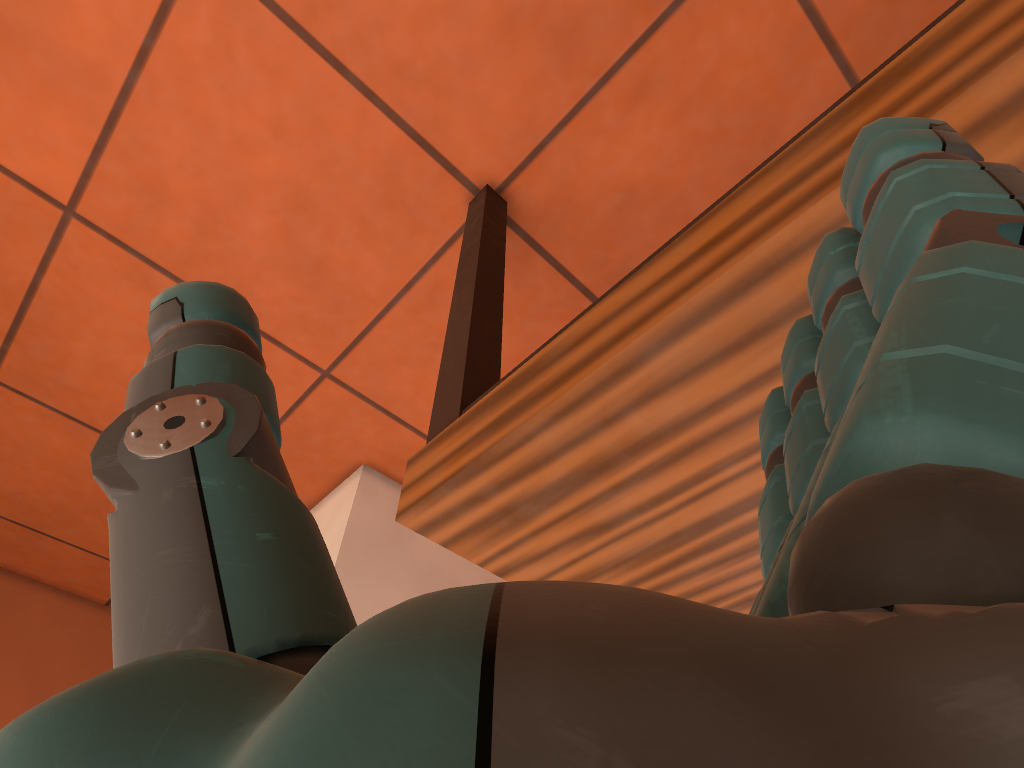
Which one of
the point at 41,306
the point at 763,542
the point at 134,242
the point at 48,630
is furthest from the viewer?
the point at 48,630

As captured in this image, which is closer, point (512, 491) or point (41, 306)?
point (512, 491)

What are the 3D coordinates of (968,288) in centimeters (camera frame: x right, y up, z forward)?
(5.6, 1.2, 6.9)

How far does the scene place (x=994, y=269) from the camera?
7.2cm

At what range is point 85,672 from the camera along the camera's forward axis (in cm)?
201.4

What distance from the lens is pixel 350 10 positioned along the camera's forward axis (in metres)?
0.960

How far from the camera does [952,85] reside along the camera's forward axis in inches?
12.45

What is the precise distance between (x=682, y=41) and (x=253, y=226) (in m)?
0.909

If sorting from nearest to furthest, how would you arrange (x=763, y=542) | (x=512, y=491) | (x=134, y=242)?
(x=763, y=542), (x=512, y=491), (x=134, y=242)

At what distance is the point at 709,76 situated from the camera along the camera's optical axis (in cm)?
101.7

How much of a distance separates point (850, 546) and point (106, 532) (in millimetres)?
2339

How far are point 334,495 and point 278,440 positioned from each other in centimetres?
166.5

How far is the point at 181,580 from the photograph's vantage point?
8.5 cm

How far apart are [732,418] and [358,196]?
95.1 cm

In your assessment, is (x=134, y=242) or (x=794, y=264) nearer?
(x=794, y=264)

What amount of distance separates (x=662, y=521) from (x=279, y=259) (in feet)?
3.437

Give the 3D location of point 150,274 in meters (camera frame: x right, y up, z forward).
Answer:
(-0.813, 0.246, 1.277)

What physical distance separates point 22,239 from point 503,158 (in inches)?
41.55

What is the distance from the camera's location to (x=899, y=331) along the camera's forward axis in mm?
67

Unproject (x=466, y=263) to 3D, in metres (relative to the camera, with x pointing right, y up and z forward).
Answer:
(-0.074, 0.195, 0.920)

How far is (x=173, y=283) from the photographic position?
50.84 inches

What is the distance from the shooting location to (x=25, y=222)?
1202mm

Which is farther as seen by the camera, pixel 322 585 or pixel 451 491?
pixel 451 491
